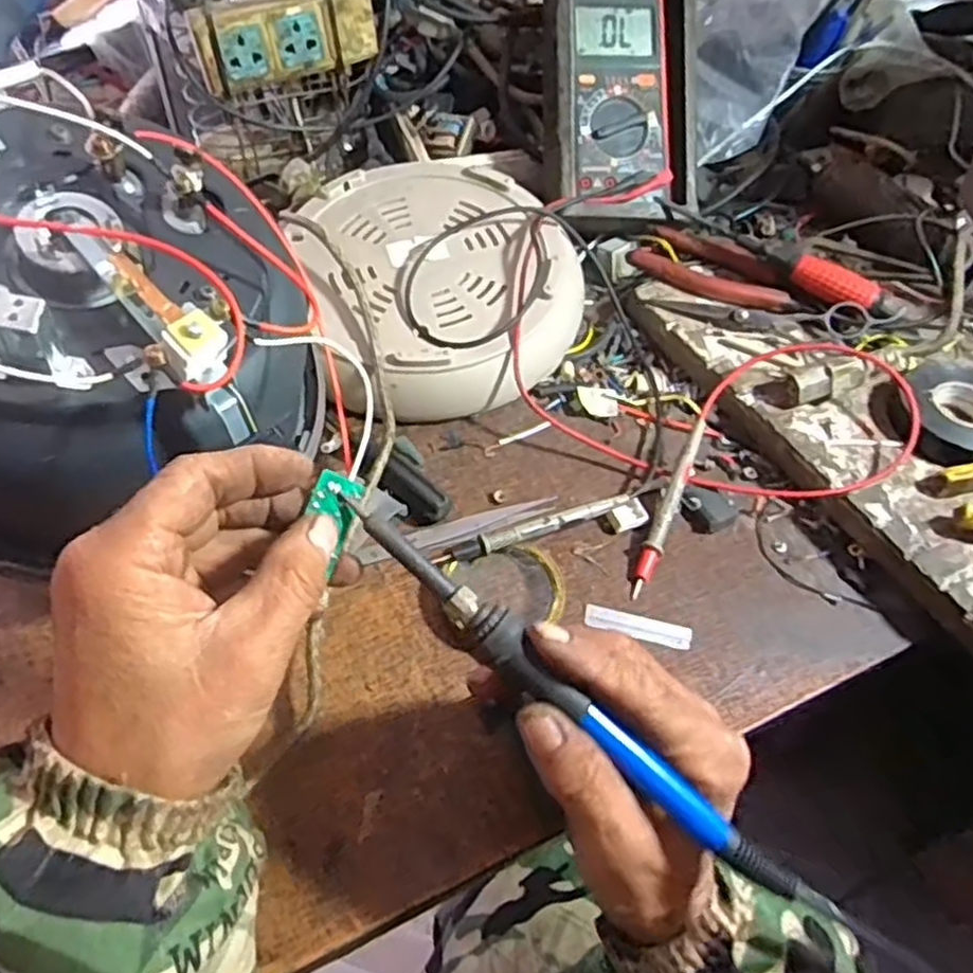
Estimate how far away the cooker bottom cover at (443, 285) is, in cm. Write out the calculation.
Edge pixels: (400, 164), (498, 409)
Physical span parallel to the image plane ≈ 18.6 cm
Span in the image = √((498 − 400)² + (409 − 164)²) = 264 px
Focal length ≈ 770 px
Distance = focal length × physical span ÷ span in the image = 770 × 18.6 ÷ 264 = 54.3 cm
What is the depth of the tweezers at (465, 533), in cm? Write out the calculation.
Edge pixels: (353, 545), (553, 508)
Physical span parallel to the image plane ≈ 12.0 cm
Span in the image = √((553 − 353)² + (545 − 508)²) = 203 px
Distance = focal length × physical span ÷ span in the image = 770 × 12.0 ÷ 203 = 45.5 cm
